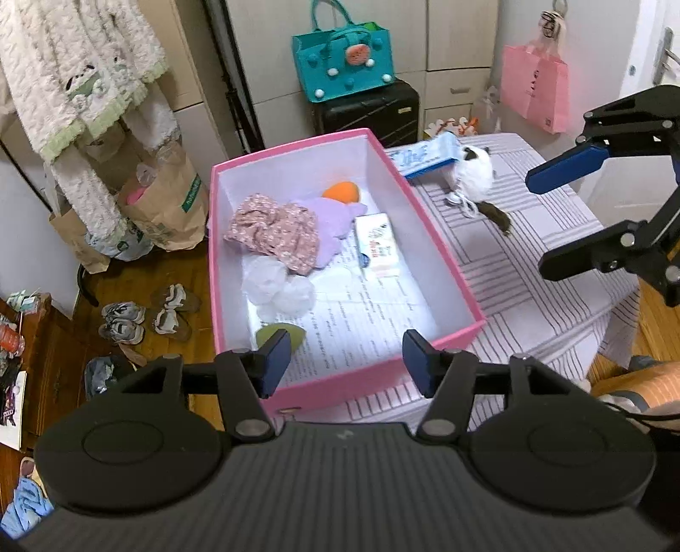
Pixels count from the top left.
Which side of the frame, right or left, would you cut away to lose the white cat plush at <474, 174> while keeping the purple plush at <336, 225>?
right

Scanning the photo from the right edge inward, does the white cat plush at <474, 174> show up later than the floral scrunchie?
no

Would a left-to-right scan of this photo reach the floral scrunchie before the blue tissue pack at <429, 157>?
yes

